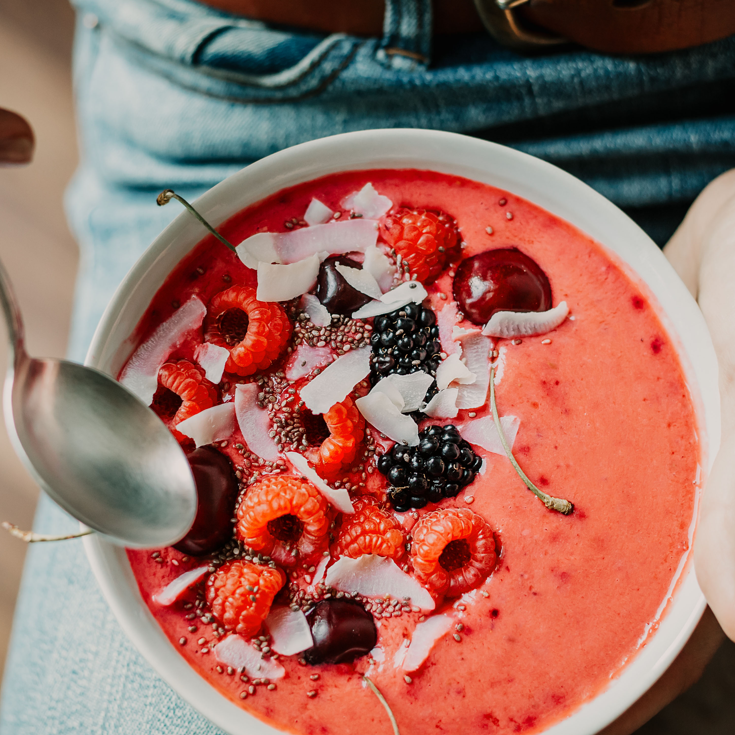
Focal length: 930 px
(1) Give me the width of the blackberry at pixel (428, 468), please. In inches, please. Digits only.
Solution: 0.8
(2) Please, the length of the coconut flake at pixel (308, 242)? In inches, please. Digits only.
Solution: 1.4
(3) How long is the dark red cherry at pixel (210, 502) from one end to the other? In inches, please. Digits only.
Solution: 1.0
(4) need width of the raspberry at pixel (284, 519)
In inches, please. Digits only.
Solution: 0.8
